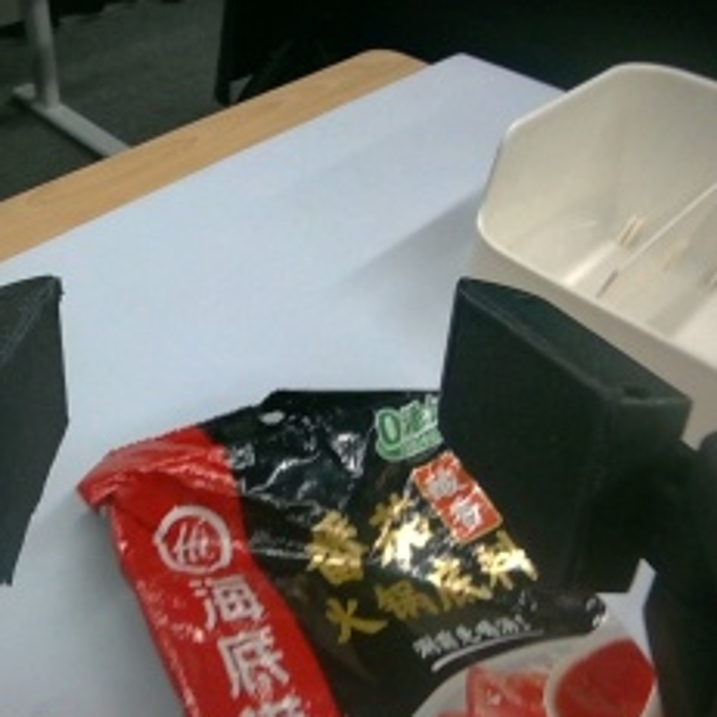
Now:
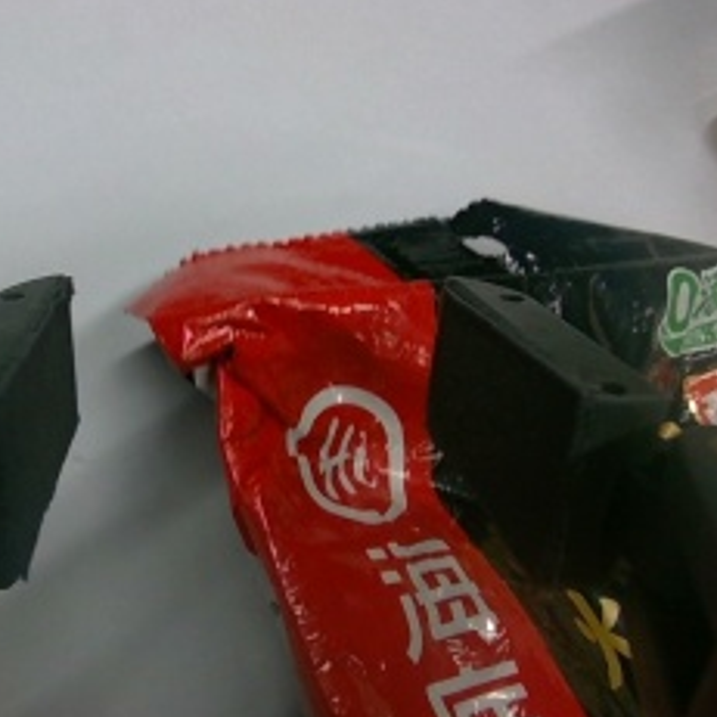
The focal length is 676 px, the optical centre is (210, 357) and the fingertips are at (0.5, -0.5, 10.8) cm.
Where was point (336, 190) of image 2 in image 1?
[199, 399]
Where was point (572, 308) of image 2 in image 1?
[317, 444]
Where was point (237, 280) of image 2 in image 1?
[126, 461]
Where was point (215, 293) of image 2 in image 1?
[111, 469]
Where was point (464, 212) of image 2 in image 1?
[267, 399]
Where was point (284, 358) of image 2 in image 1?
[141, 500]
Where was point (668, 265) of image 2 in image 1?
[376, 408]
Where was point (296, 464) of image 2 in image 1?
[157, 548]
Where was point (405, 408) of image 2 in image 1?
[219, 512]
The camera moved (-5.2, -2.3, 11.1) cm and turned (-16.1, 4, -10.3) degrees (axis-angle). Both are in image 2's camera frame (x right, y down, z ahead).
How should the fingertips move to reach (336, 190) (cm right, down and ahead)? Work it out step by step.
Match in image 1: (199, 399)
Lens distortion: small
With the camera's turn undone = (199, 399) rotated by (16.1, -4, 10.3) degrees = (161, 200)
Shift in x = 161 - 336 = -175 px
Pixels from centre = 161 - 210 = -49 px
Depth = (focal length · move right - pixels from centre · move ahead) / shift = (676 · (-5.2) - (-49) · 11.1) / (-175) = (-3515.2 - (-543.9)) / (-175) = -2971.3 / (-175) = 17.0 cm
Right of the camera = (x - centre x) · depth / focal length = (336 - 210) · 17.0 / 676 = 3.2 cm
Down from the camera = (y - centre y) · depth / focal length = (190 - 357) · 17.0 / 676 = -4.2 cm
From the fingertips = (right, down, depth) - fingertips = (3.2, -4.2, 17.0) - (0.5, -0.5, 10.8) = (2.7, -3.7, 6.2) cm
Between the fingers? no
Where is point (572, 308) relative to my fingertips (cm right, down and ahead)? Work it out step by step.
Match in image 1: (317, 444)
Lens distortion: small
With the camera's turn undone = (317, 444) rotated by (16.1, -4, 10.3) degrees = (269, 267)
Shift in x = 269 - 572 = -303 px
Pixels from centre = 269 - 210 = 59 px
Depth = (focal length · move right - pixels from centre · move ahead) / shift = (676 · (-5.2) - 59 · 11.1) / (-303) = (-3515.2 - 654.9) / (-303) = -4170.1 / (-303) = 13.8 cm
Right of the camera = (x - centre x) · depth / focal length = (572 - 210) · 13.8 / 676 = 7.4 cm
Down from the camera = (y - centre y) · depth / focal length = (308 - 357) · 13.8 / 676 = -1.0 cm
From the fingertips = (right, down, depth) - fingertips = (7.4, -1.0, 13.8) - (0.5, -0.5, 10.8) = (6.9, -0.5, 3.0) cm
Between the fingers? no
